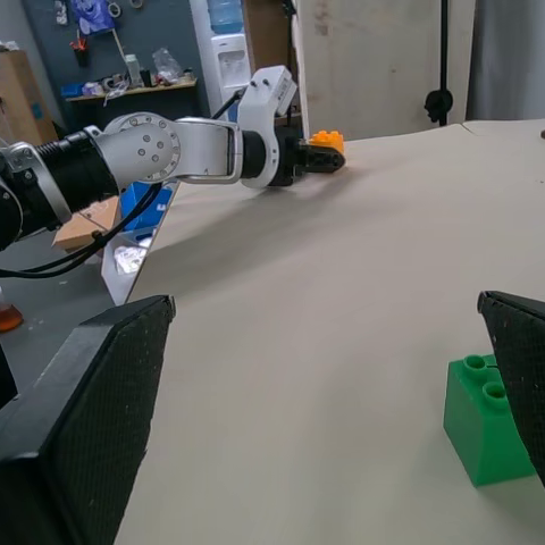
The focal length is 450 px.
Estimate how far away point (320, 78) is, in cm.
121.5
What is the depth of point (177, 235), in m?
0.411
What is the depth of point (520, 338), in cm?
8.6
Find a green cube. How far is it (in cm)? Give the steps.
Pixel: (479, 426)
Opposite edges: (458, 360), (500, 480)
Apparent size = sqrt((500 - 458)^2 + (480 - 360)^2) = 127 px
Real size ≈ 4.9 cm
Distance = focal length * real size / apparent size = 450 * 4.9 / 127 = 17.4 cm
